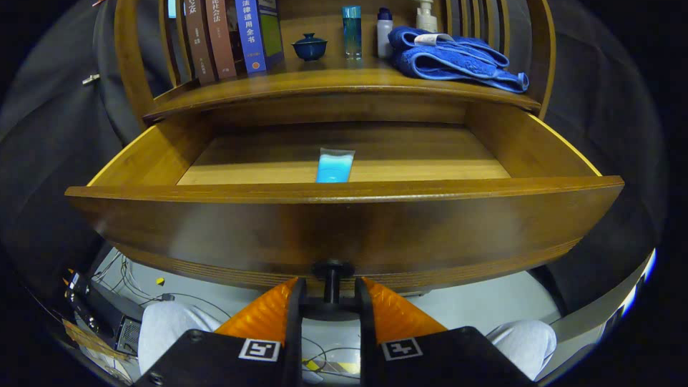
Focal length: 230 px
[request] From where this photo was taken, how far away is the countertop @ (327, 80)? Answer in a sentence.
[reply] The z-distance from the camera to the countertop @ (327, 80) is 23.5 cm.
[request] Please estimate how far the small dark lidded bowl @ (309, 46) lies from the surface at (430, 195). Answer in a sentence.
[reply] The actual distance between the small dark lidded bowl @ (309, 46) and the surface at (430, 195) is close to 41.3 cm.
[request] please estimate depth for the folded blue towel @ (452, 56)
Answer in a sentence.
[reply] The range from the camera to the folded blue towel @ (452, 56) is 21.2 cm.
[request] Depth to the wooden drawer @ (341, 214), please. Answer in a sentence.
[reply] Measured from the camera, the wooden drawer @ (341, 214) is 10.4 cm away.
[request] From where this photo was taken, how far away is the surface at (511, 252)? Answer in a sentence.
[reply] The surface at (511, 252) lies at roughly 13.1 cm from the camera.
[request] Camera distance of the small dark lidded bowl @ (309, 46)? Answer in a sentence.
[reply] The range from the camera to the small dark lidded bowl @ (309, 46) is 35.0 cm.
